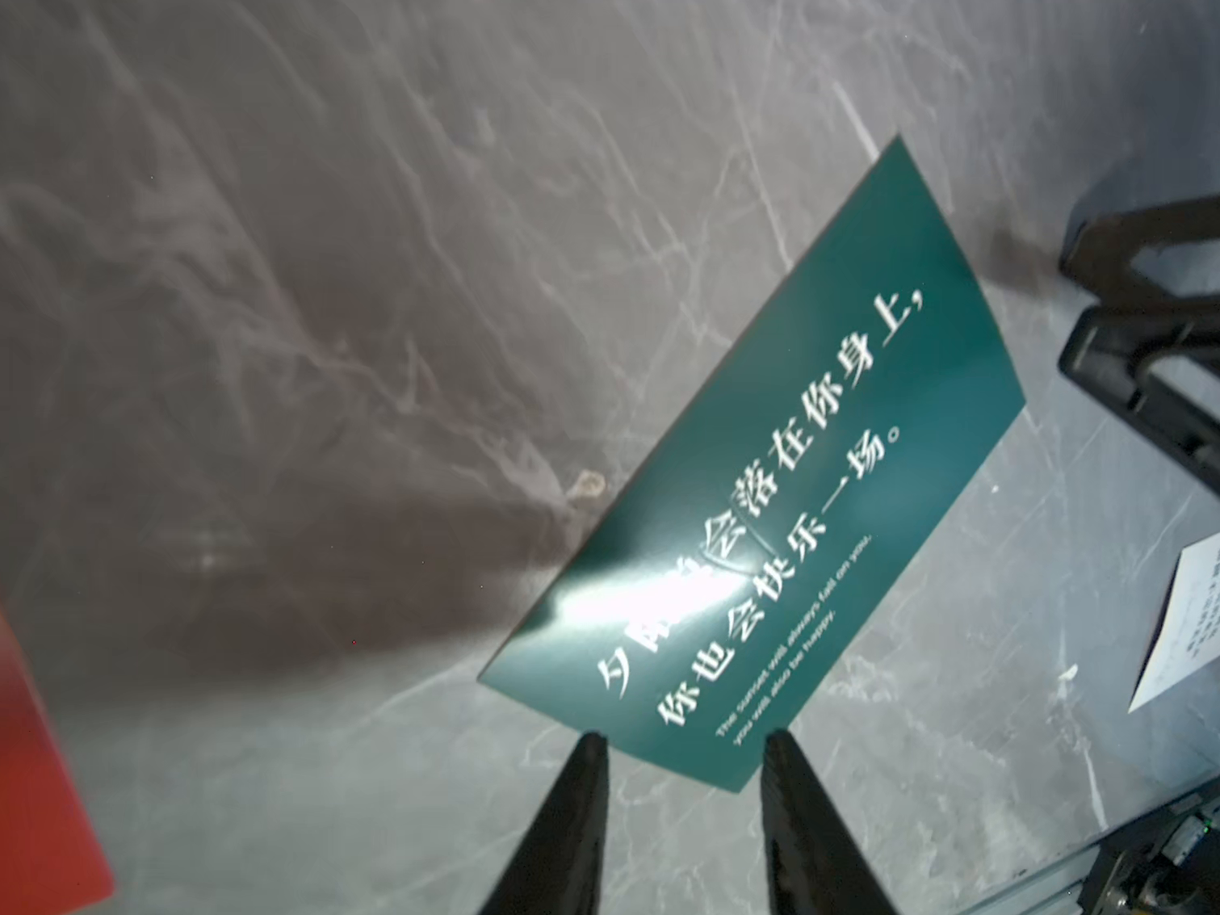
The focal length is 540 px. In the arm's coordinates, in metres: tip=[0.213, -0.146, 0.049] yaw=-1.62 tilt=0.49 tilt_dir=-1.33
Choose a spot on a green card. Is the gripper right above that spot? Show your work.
Green card: pixel (682, 638)
Spot straight below the gripper: (618, 636)
Offset right in the image: about 0.016 m
Offset up in the image: about -0.006 m
Image right, in the arm's axes = (cos(yaw), sin(yaw)) = (cos(-1.62), sin(-1.62)) = (-0.049, -0.999)
Image up, in the arm's axes = (-sin(yaw), cos(yaw)) = (0.999, -0.049)
Move = offset right * image right + offset up * image up = 0.016 * (-0.049, -0.999) + (-0.006) * (0.999, -0.049) = (-0.007, -0.016) m
New position = tip + move = (0.213, -0.146) + (-0.007, -0.016) = (0.206, -0.162) m
Length of the move = sqrt((-0.007)^2 + (-0.016)^2) = 0.017 m
Lined up (within 0.02 m)? 0.017 < 0.02, so yes
